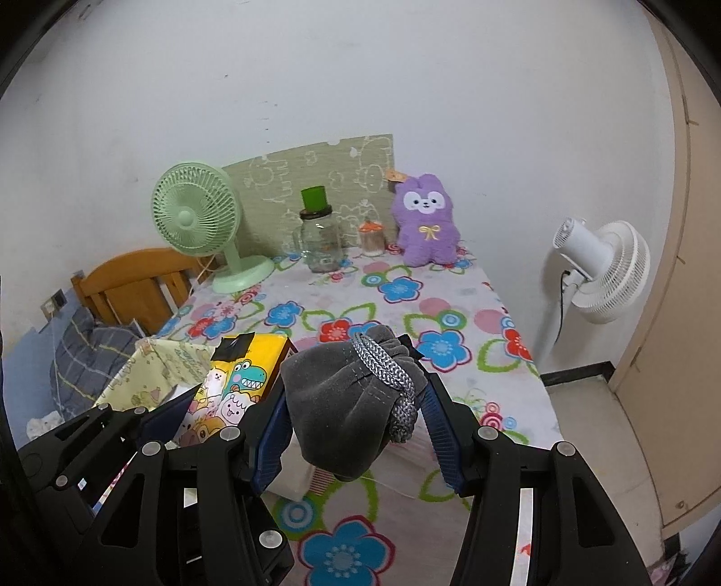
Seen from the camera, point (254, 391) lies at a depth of 11.3cm.
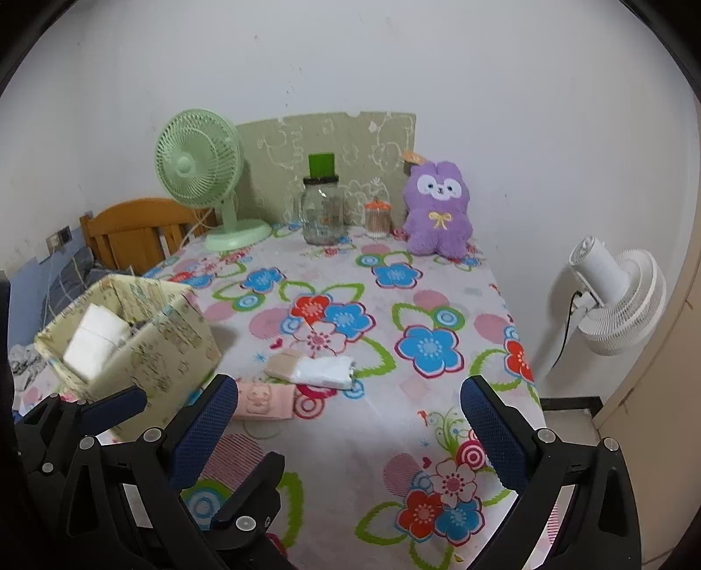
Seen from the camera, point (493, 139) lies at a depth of 46.5cm.
